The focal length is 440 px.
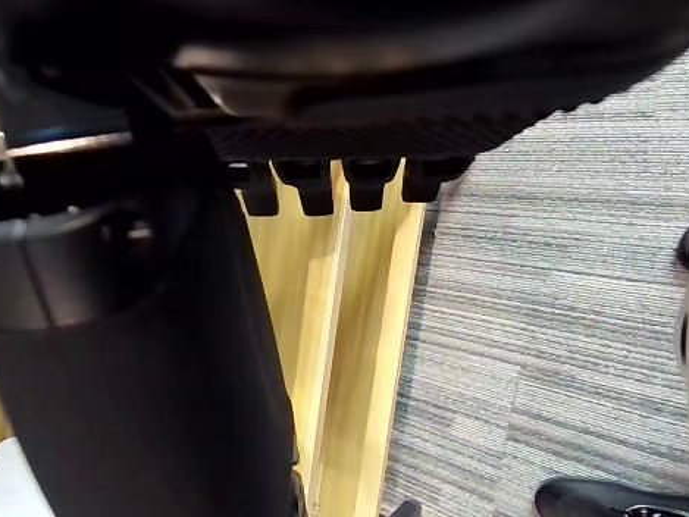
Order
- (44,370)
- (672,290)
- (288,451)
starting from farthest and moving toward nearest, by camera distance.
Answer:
(672,290) > (288,451) > (44,370)

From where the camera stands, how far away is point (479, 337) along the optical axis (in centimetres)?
61.0

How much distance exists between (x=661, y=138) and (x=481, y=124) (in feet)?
1.907

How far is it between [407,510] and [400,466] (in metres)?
0.060

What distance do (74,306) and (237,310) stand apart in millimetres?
21

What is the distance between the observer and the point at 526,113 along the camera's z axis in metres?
0.062

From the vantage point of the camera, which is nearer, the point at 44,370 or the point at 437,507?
the point at 44,370

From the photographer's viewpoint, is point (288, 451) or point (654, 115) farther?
point (654, 115)

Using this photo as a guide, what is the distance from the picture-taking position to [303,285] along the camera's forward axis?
417 millimetres

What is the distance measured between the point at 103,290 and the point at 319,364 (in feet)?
1.281

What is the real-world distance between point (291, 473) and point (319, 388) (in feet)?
1.160

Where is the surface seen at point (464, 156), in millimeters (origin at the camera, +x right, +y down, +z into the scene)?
(22, -19, 83)

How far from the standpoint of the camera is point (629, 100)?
1.775 ft

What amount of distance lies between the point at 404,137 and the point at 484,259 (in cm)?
57.3

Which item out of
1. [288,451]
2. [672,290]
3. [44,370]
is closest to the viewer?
[44,370]

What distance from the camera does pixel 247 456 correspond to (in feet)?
0.214

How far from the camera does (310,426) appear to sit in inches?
16.85

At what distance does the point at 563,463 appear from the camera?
1.828ft

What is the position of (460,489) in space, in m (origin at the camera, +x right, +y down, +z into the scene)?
(0.161, 0.321, 0.614)

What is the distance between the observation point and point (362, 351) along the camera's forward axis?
56.6 centimetres

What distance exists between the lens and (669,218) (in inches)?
20.37

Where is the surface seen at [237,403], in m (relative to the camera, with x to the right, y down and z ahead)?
(-0.015, 0.021, 0.062)
